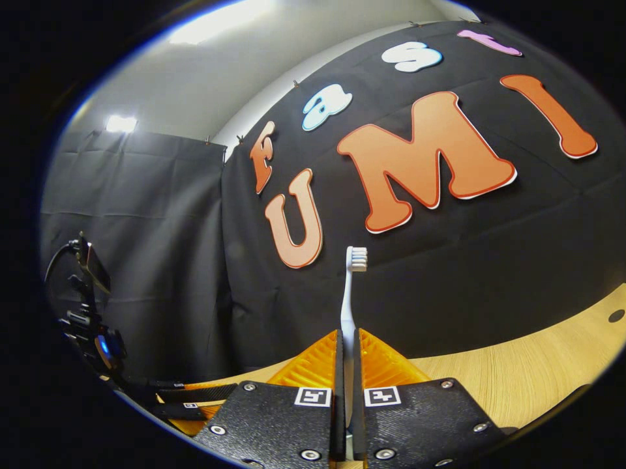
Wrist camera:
Q: Compared to the spot at pixel x=437, y=259, how much farther from the lens is the spot at pixel x=328, y=202?
A: 208 millimetres
Q: Compared to the spot at pixel x=297, y=84, how much farther from the lens is the spot at pixel x=214, y=129?
A: 948 millimetres
Q: Compared to the spot at pixel x=514, y=263, how much farther from the lens is the spot at pixel x=263, y=158?
A: 618 millimetres
Q: Camera-to-spot at pixel x=209, y=298 range?
A: 840 millimetres
Q: Between the spot at pixel x=437, y=259 and the spot at pixel x=328, y=202, how far is it?
A: 335 millimetres
Q: Find the distance between the spot at pixel x=209, y=298 and the spot at pixel x=263, y=158.
A: 753 millimetres
